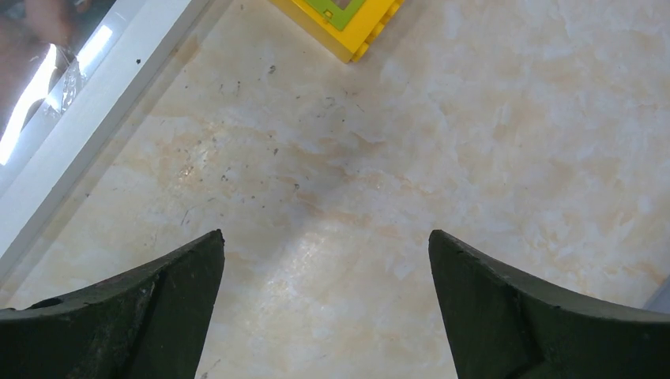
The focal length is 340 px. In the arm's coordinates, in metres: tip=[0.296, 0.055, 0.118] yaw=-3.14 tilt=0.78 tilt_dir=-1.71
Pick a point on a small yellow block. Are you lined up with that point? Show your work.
Small yellow block: pixel (348, 19)
Spot straight below the gripper: (308, 205)
Gap right in the image ≈ 0.020 m
Gap up in the image ≈ 0.118 m
Image right, in the arm's axes = (cos(yaw), sin(yaw)) = (cos(-3.14), sin(-3.14)) = (-1.000, -0.002)
Image up, in the arm's axes = (-sin(yaw), cos(yaw)) = (0.002, -1.000)
Move = gap right × image right + gap up × image up = 0.020 × (-1.000, -0.002) + 0.118 × (0.002, -1.000) = (-0.020, -0.118) m
Target = tip + move = (0.296, 0.055) + (-0.020, -0.118) = (0.276, -0.063) m
Length of the move = √((-0.020)² + (-0.118)²) = 0.120 m
Lined up (within 0.02 m)? 0.120 ≥ 0.02, so no
